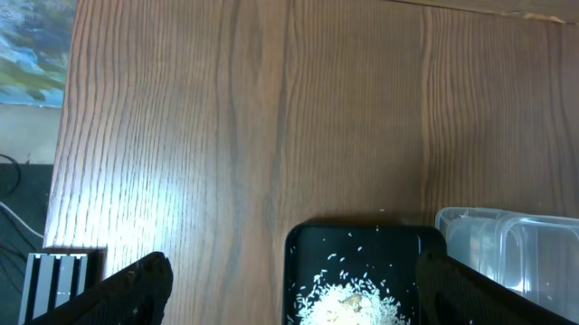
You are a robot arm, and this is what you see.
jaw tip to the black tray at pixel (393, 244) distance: 31.2 cm
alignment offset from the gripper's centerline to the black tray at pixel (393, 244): right: 12.9 cm, down: 18.3 cm
